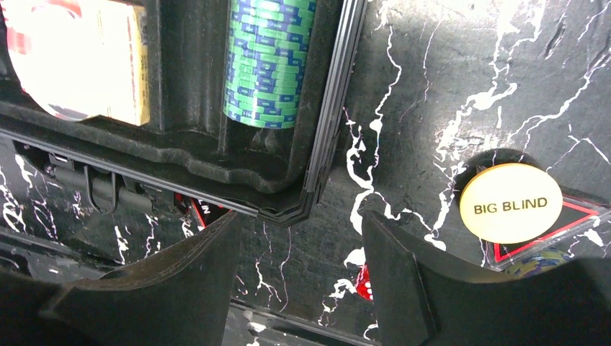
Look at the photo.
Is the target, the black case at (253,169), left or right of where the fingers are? Left.
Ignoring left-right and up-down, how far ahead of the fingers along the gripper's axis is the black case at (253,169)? 3.4 centimetres.
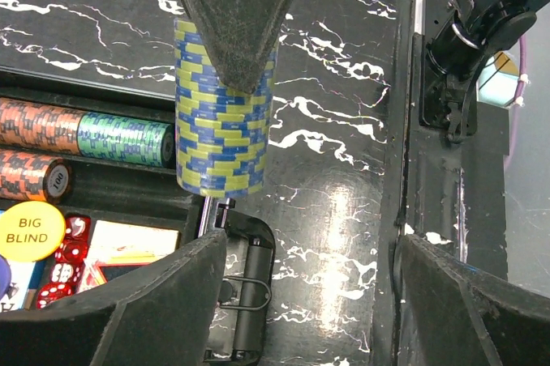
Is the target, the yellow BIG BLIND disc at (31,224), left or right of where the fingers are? Left.
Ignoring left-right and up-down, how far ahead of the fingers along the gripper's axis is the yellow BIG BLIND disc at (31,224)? 7.6 centimetres.
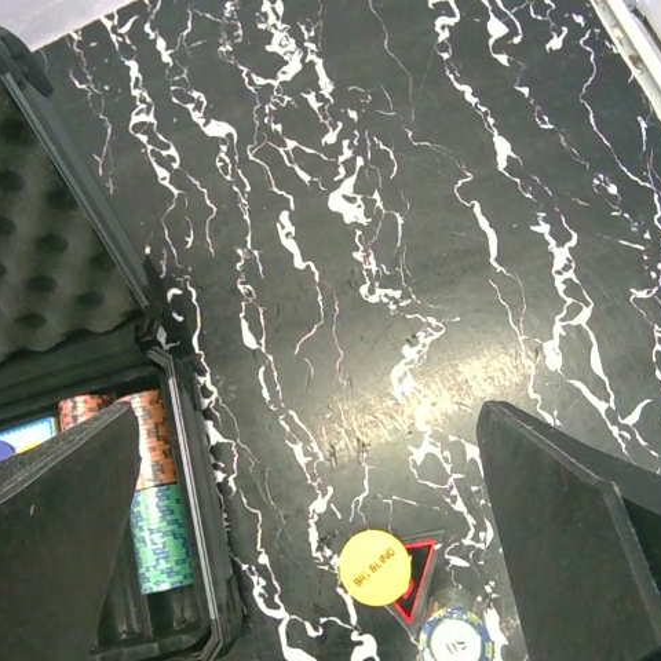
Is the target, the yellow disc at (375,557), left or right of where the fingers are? Right.
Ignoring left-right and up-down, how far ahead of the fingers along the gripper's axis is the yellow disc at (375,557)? 6.1 centimetres.
